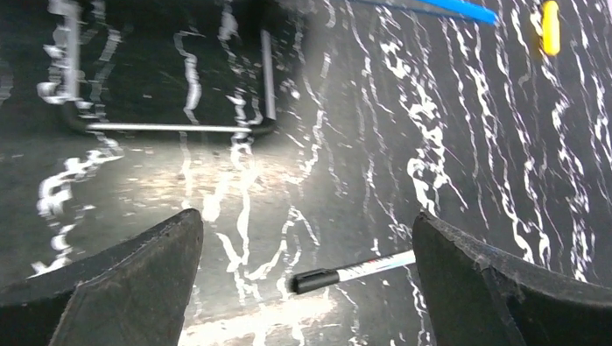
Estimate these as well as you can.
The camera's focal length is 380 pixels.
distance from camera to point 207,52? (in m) 0.322 meters
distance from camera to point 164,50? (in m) 0.307 meters
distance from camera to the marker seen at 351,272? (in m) 0.336 meters
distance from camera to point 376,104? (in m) 0.392 meters
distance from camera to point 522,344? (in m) 0.072 meters
